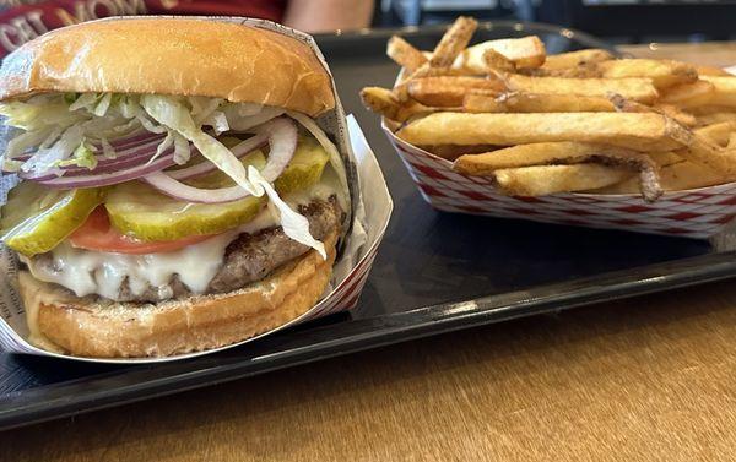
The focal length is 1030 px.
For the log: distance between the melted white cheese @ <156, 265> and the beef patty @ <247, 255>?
30 mm
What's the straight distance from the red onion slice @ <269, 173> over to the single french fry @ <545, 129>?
103 mm
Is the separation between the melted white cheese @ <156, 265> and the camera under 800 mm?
yes
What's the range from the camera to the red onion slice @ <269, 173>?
346 mm
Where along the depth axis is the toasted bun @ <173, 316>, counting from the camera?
336 mm
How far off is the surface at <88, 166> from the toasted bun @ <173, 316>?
56 mm
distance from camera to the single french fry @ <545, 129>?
374 mm
